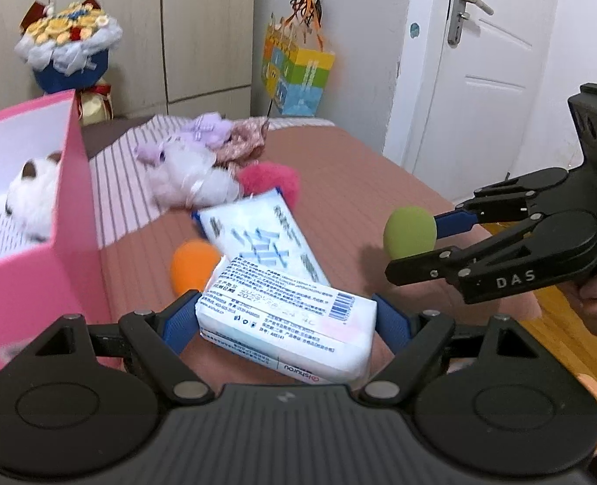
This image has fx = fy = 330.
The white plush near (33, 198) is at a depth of 8.2 in.
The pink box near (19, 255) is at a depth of 3.8 in.
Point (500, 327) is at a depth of 3.3 in.
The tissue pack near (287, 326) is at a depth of 5.1 in.
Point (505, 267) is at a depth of 5.4 in.
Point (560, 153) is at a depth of 42.6 in.
